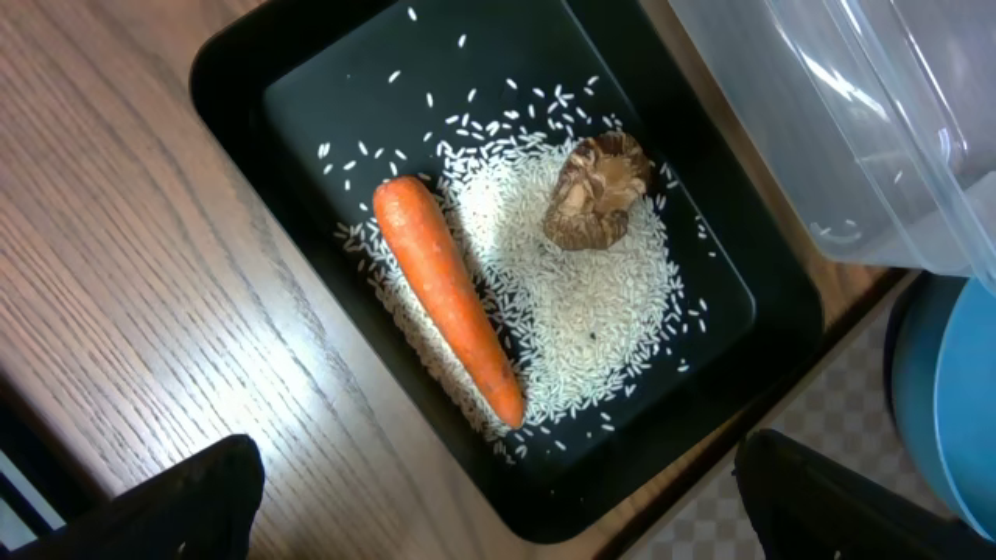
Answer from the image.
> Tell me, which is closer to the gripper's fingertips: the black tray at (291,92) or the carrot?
The carrot
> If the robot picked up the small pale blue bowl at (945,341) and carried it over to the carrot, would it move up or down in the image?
Up
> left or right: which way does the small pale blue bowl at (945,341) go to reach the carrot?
Left
